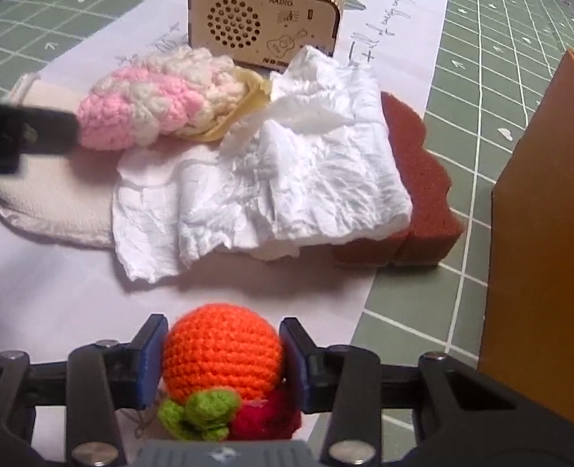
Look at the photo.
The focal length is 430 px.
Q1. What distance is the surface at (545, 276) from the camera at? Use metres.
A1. 0.168 m

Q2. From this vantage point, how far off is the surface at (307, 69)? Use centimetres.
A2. 24.2 cm

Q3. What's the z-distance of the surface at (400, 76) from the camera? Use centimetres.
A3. 35.9 cm

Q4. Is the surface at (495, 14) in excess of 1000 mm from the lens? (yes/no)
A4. No

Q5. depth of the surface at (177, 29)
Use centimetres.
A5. 36.2 cm

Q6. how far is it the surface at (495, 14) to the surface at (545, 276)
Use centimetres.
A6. 53.5 cm

